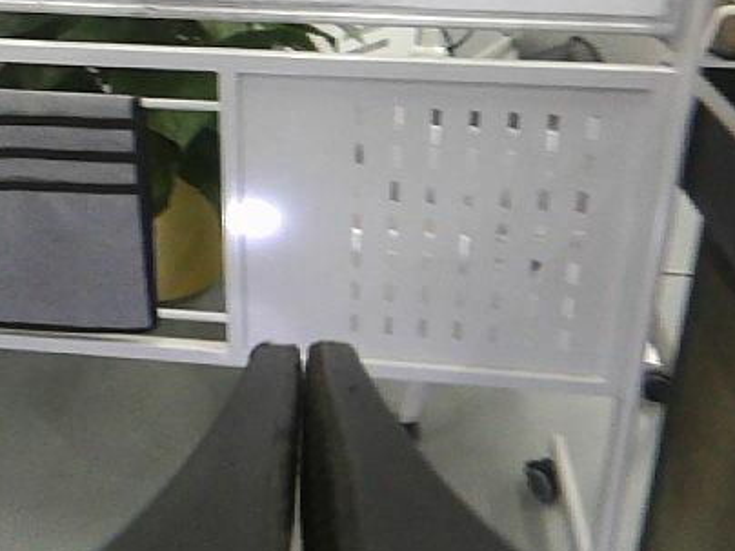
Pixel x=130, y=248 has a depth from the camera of 100.5 cm.
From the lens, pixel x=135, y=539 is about 7.5 cm away.
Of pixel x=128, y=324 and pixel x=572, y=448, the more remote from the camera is pixel x=572, y=448.
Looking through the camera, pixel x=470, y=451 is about 157.6 cm away.
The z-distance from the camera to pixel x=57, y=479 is 146.7 cm.
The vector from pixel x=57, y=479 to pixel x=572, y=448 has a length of 85.4 cm.
